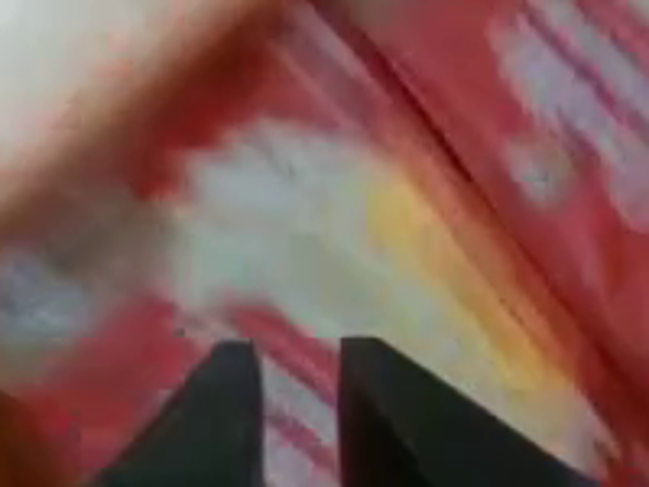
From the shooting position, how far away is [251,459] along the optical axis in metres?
0.079

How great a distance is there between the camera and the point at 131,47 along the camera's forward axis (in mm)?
251

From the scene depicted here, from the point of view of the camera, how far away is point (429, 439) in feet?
0.273

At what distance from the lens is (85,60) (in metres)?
0.249

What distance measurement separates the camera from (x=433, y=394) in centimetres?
9.3

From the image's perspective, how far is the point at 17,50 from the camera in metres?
0.245
